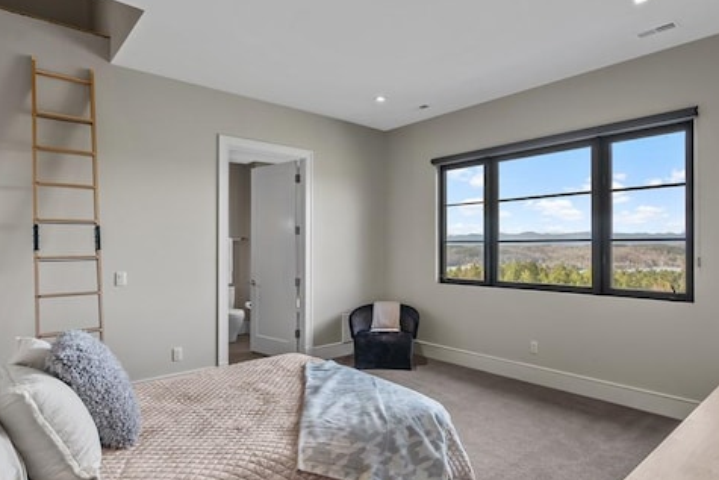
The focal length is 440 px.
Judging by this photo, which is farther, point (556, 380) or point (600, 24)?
point (556, 380)

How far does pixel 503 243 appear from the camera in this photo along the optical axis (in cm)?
447

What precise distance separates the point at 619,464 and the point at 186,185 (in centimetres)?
398

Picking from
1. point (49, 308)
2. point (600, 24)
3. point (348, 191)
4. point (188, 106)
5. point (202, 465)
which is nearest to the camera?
point (202, 465)

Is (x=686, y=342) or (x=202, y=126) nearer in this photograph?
(x=686, y=342)

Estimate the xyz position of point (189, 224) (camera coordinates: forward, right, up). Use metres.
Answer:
(4.19, -1.54, 0.14)

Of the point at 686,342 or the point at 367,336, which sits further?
the point at 367,336

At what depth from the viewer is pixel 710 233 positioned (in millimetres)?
2965

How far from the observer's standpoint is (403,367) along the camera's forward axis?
4549 millimetres

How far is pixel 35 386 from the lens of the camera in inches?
61.0

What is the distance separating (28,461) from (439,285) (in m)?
4.02

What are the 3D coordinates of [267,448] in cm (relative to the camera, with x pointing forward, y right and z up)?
(175, -35, -81)

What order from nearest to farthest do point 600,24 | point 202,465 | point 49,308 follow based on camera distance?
point 202,465, point 600,24, point 49,308

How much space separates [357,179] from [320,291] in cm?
144

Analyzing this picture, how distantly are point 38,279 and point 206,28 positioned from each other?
2210 millimetres

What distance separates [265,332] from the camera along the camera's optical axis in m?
5.33

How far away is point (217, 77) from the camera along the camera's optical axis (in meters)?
4.01

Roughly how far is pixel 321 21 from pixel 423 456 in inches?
105

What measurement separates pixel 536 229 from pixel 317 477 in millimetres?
3268

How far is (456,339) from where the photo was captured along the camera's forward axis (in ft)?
15.7

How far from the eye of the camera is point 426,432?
6.55 ft

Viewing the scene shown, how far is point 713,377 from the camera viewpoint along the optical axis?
2.93 meters

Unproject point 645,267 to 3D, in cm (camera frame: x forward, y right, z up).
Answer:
(337, 231, -22)
